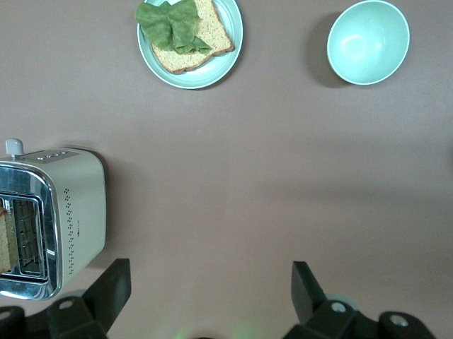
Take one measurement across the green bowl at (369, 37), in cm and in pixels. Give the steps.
Actual span ≈ 13.7 cm
Opposite edges: (327, 42), (408, 42)
Apparent span = 408 − 327 = 81 px
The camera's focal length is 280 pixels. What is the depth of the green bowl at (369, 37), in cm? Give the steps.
Distance from the camera = focal length × actual span ÷ apparent span = 280 × 13.7 ÷ 81 = 47.4 cm
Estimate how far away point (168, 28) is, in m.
0.500
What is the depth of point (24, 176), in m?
0.427
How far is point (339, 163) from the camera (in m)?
0.566
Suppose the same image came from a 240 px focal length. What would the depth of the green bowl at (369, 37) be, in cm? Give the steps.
Distance from the camera = focal length × actual span ÷ apparent span = 240 × 13.7 ÷ 81 = 40.6 cm
